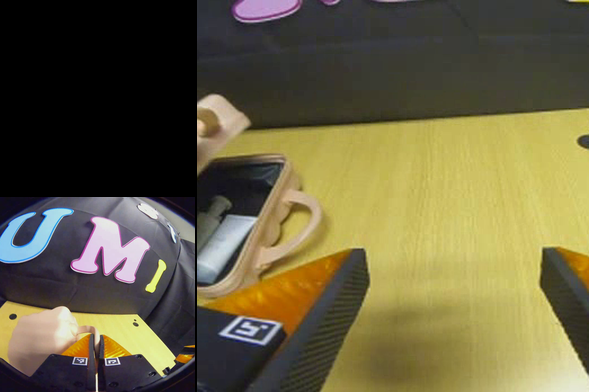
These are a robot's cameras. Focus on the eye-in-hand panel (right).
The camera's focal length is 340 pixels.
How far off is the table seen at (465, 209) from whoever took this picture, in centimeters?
45.7cm.
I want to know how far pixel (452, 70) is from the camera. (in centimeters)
55.1cm.
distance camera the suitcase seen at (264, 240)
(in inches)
16.0in.
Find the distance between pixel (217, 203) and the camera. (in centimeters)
51.3cm.
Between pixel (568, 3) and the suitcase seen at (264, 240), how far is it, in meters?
0.609m.
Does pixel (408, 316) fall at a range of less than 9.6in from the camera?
No.
